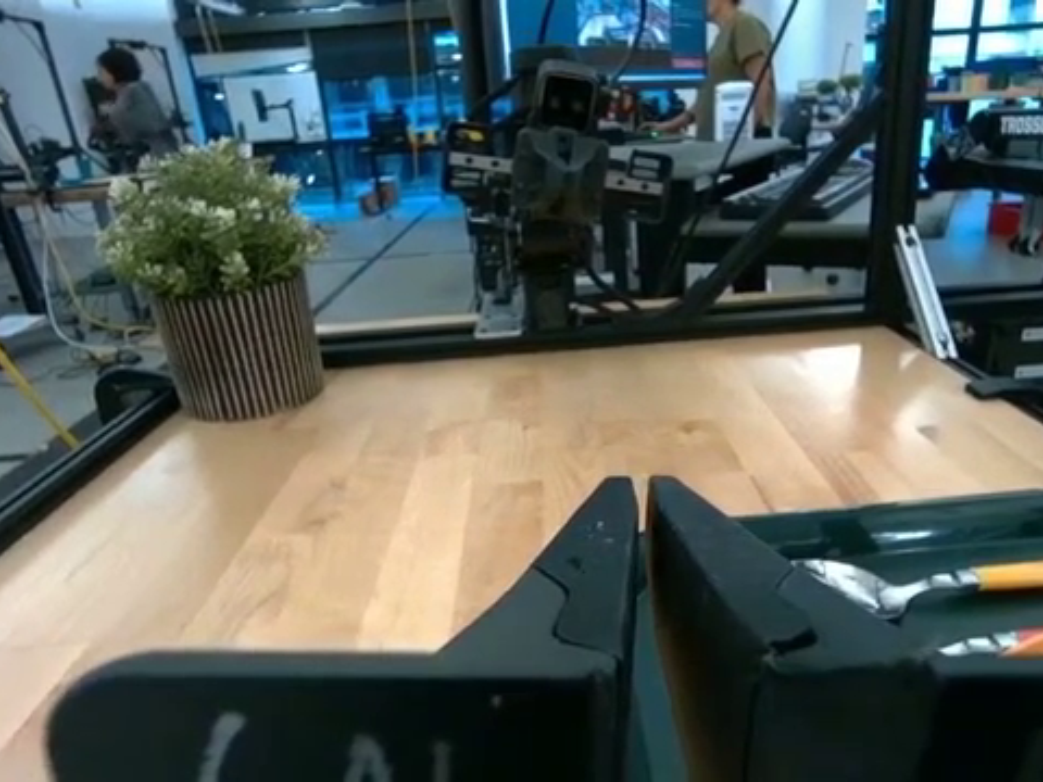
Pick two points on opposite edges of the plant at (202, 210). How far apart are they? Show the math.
Actual size ≈ 12.3 cm
Opposite edges: (187, 148), (223, 292)
Size in pixels = √((223 − 187)² + (292 − 148)²) = 148 px
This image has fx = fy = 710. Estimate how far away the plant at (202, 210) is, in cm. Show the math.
Depth = focal length × actual size / size in pixels = 710 × 12.3 / 148 = 59.0 cm
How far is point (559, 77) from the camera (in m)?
0.576
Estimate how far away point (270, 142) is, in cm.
469.4
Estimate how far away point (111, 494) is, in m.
0.512
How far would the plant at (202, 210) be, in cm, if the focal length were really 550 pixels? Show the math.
Depth = focal length × actual size / size in pixels = 550 × 12.3 / 148 = 45.7 cm
